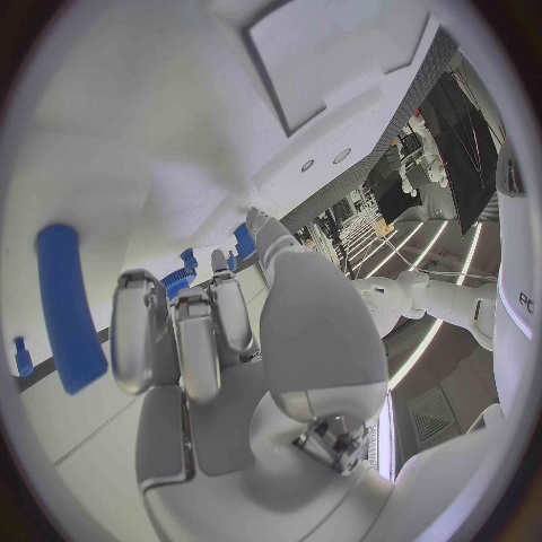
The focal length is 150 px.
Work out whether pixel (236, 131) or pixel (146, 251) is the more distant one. pixel (146, 251)
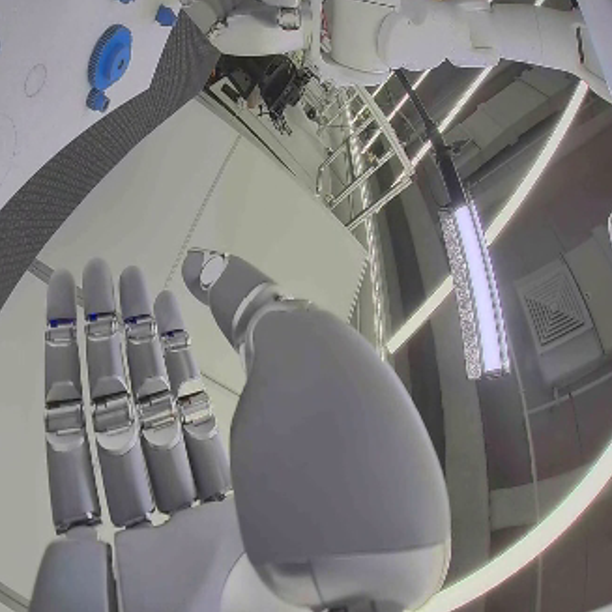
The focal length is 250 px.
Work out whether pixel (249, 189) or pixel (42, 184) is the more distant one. pixel (249, 189)
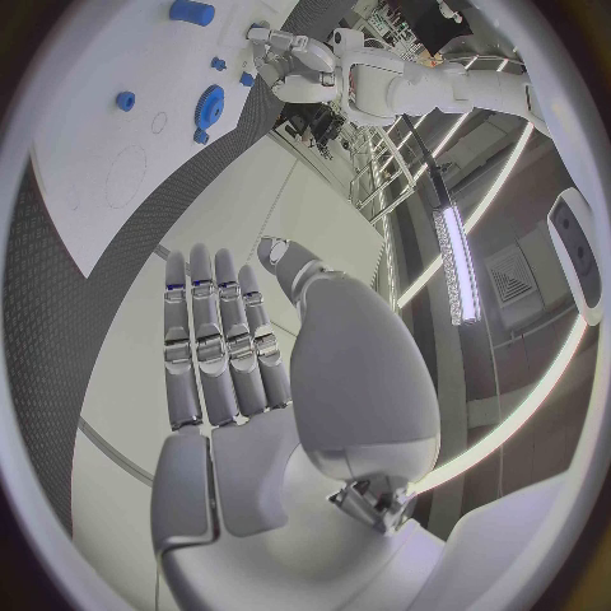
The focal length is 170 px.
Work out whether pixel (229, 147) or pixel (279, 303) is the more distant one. pixel (279, 303)
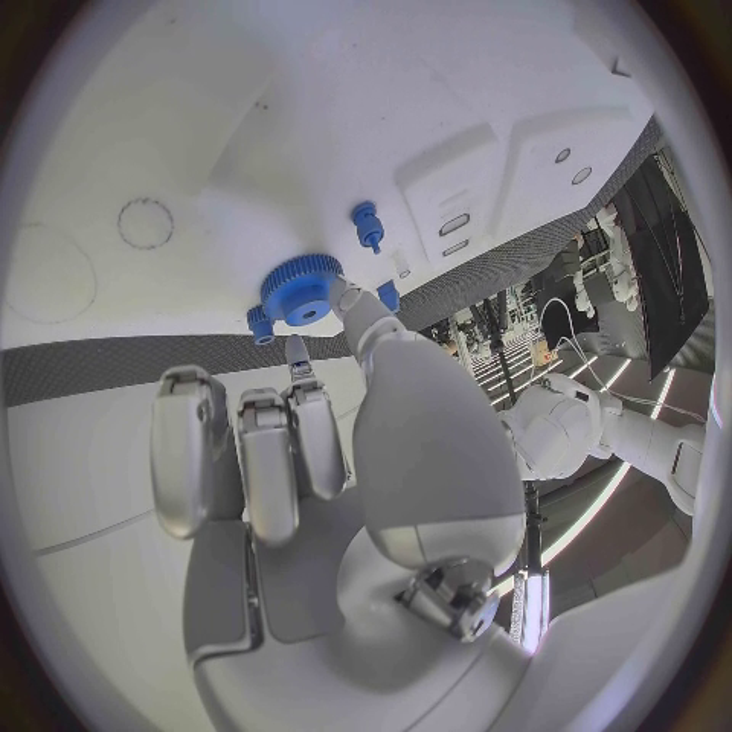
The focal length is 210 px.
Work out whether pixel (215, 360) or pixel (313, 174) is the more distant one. pixel (215, 360)
